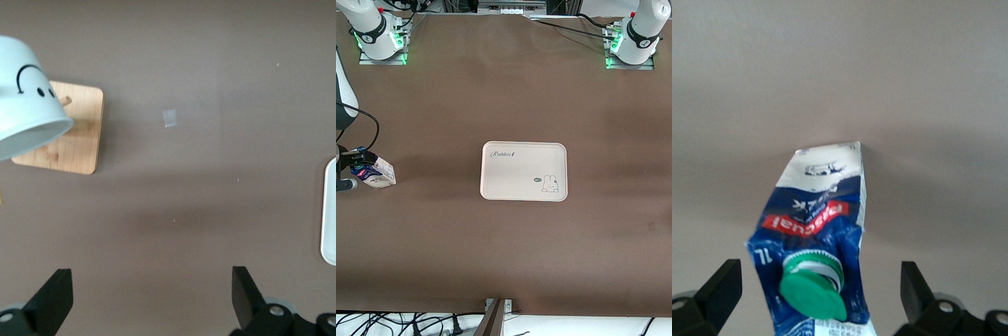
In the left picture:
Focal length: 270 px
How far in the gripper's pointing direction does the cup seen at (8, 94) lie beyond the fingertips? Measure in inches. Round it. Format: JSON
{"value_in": 3}
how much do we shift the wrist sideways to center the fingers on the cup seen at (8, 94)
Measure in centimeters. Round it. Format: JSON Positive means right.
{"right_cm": -13}
